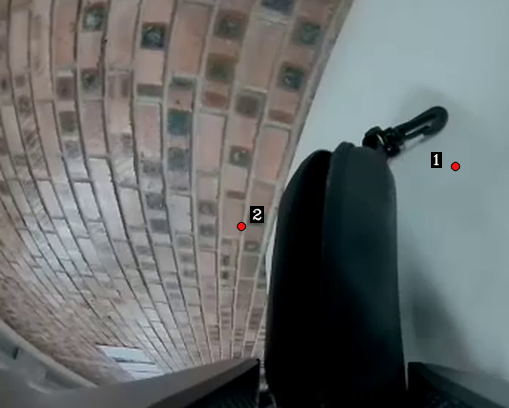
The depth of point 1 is 8.7 cm.
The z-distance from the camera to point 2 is 59.6 cm.
